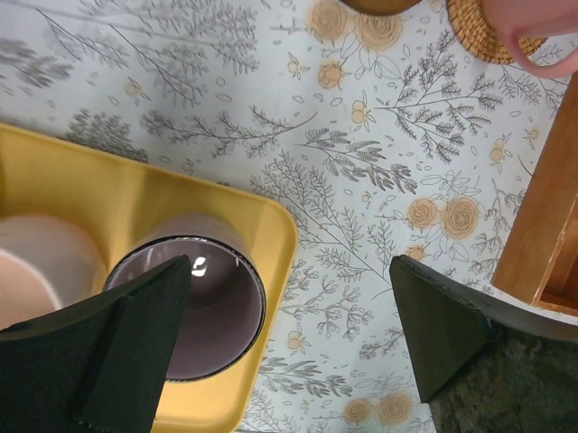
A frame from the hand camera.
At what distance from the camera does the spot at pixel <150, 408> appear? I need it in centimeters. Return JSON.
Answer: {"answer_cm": 11.0}
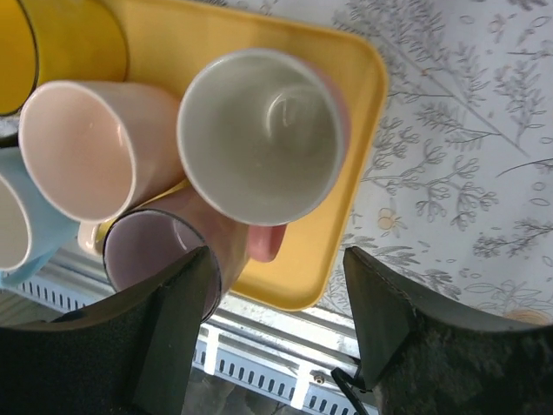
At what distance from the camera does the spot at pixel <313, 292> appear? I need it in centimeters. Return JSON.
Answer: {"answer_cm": 29.1}
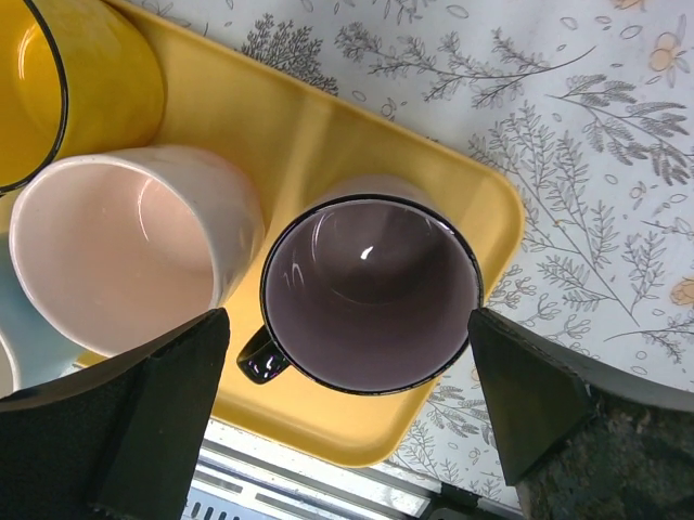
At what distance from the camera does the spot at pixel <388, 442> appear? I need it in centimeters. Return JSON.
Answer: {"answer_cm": 29.2}
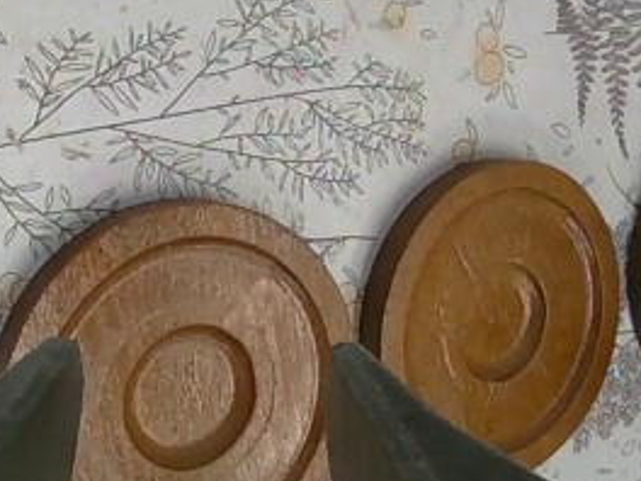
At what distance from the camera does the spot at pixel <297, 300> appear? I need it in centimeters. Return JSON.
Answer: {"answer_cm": 27.0}
